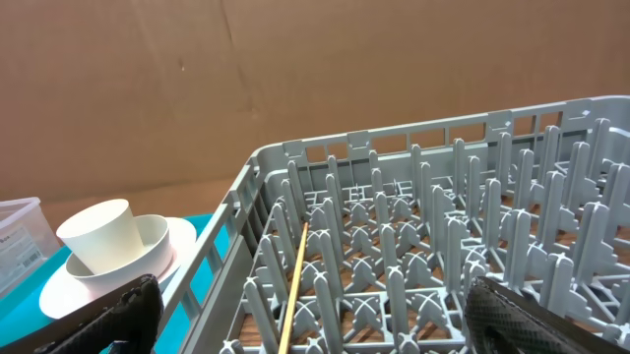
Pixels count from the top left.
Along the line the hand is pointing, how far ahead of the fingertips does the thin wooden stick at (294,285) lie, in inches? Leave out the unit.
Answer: 6.5
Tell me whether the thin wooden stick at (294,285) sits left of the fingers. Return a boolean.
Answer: True
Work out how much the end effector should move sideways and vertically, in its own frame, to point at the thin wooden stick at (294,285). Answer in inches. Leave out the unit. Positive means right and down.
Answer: -0.7, 6.1
